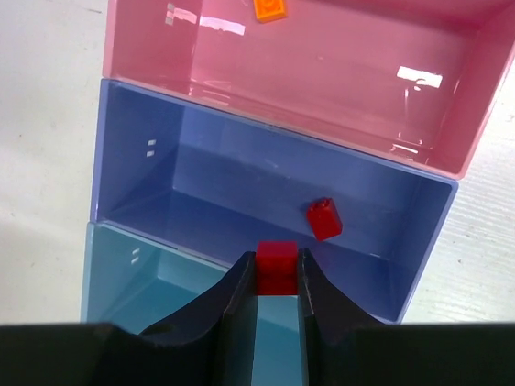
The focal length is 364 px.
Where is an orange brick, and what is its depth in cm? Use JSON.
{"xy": [269, 2], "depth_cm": 20.1}
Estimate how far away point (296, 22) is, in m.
0.208
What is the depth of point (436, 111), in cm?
20.5
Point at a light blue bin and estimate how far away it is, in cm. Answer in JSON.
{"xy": [133, 281], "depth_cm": 24.9}
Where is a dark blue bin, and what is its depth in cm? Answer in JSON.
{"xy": [225, 180], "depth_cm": 24.4}
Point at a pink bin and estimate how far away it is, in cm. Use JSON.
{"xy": [381, 43], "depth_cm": 20.1}
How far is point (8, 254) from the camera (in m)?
0.309
